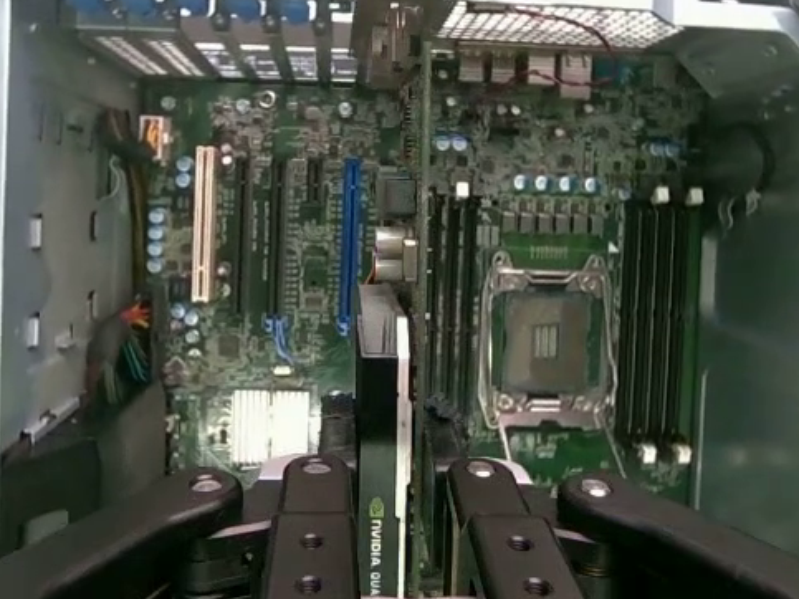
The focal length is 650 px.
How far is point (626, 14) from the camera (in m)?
0.280
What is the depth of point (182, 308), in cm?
36.6
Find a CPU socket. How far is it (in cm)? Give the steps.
Position in the image: (546, 359)
Endpoints: (547, 270), (547, 422)
Span in pixels = 422 - 270 = 152 px
Physical span ≈ 8.7 cm
Depth = focal length * physical span / span in pixels = 650 * 8.7 / 152 = 37.2 cm
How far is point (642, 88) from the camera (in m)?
0.379
